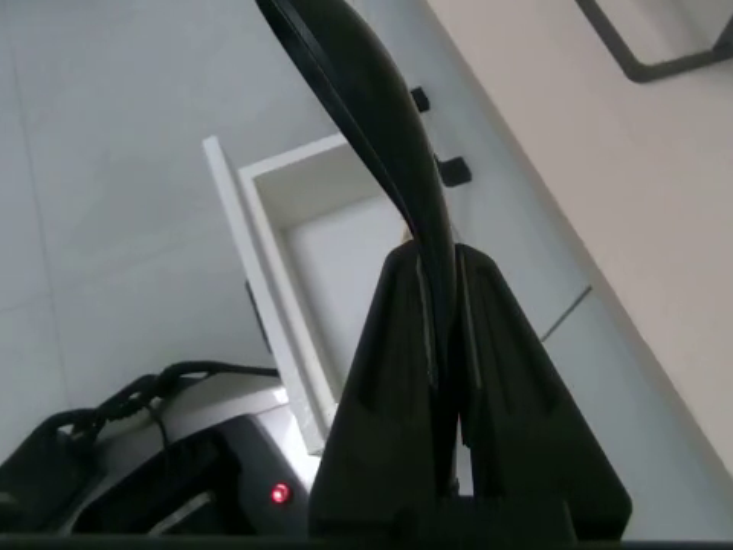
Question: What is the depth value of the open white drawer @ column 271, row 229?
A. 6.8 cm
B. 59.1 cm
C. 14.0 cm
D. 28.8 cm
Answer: B

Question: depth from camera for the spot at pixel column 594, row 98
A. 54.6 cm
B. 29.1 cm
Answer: B

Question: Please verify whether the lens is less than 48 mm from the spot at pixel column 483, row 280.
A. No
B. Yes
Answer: A

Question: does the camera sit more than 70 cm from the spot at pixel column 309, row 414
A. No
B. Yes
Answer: A

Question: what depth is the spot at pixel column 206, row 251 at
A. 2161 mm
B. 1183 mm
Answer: B

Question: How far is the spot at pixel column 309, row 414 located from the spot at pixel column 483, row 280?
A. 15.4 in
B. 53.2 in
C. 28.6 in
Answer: A

